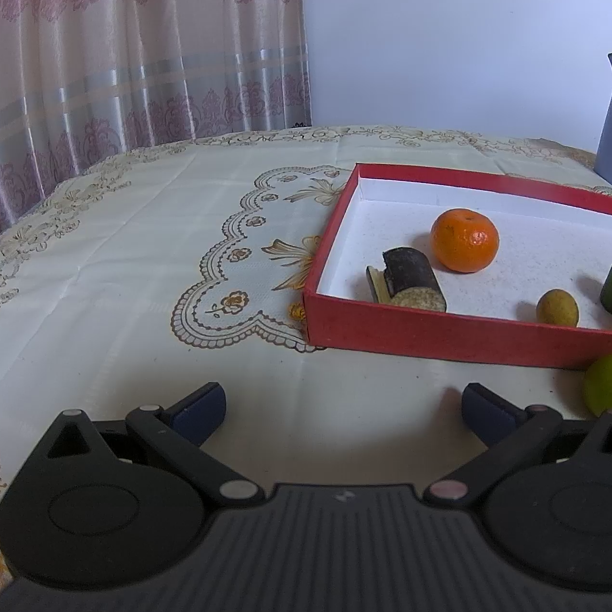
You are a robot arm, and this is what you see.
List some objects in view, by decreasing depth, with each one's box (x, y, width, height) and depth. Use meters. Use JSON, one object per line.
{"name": "eggplant piece", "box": [366, 247, 81, 65], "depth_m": 0.165}
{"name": "small brown fruit", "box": [537, 289, 42, 38], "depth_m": 0.163}

